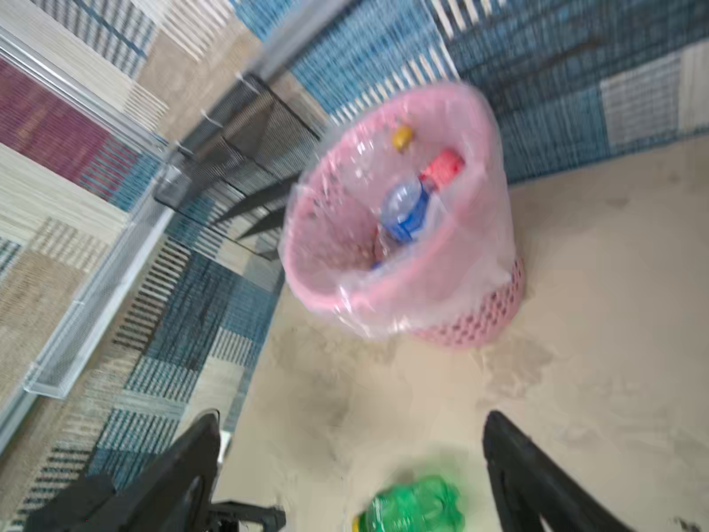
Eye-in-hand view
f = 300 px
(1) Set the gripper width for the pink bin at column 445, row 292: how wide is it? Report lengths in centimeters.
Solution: 26.1 cm.
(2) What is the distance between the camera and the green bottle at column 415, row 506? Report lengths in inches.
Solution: 13.3 in.
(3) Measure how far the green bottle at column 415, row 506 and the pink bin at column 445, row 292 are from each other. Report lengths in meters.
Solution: 0.246 m.
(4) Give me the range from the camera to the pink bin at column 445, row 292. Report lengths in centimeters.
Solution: 26.1 cm.
